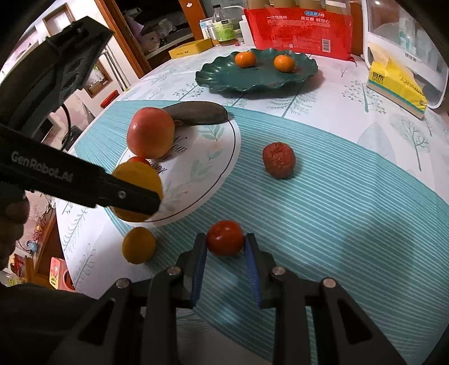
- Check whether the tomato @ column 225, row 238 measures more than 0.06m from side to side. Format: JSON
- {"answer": false}
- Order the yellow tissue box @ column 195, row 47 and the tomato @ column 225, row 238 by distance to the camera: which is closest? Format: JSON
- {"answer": "tomato"}
